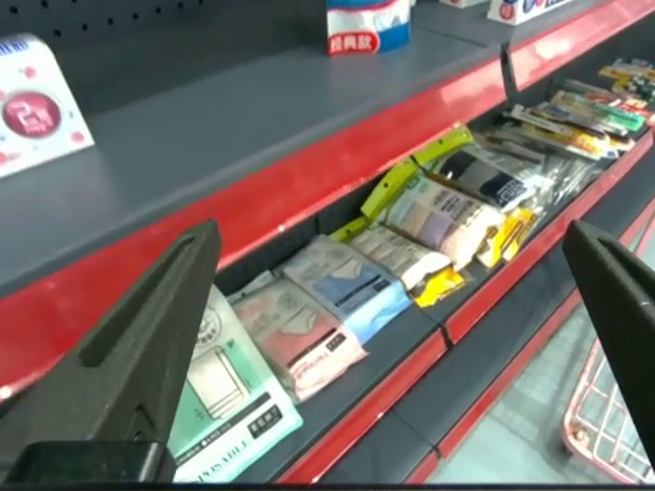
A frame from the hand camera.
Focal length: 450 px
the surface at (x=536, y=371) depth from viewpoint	1151 mm.
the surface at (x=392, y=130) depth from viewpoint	325 mm.
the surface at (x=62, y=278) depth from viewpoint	226 mm.
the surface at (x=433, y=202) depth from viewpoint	799 mm.
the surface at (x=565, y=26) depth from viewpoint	450 mm.
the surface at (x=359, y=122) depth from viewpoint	308 mm.
